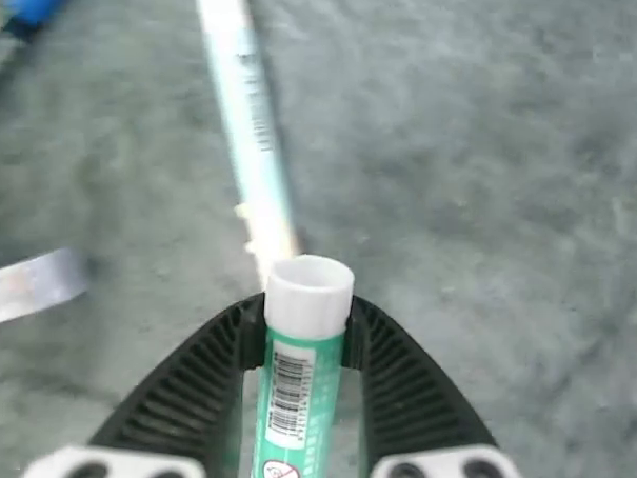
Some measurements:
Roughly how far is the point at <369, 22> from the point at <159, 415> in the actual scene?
0.117m or so.
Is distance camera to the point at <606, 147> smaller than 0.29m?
Yes
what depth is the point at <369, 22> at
Roughly 0.139m.
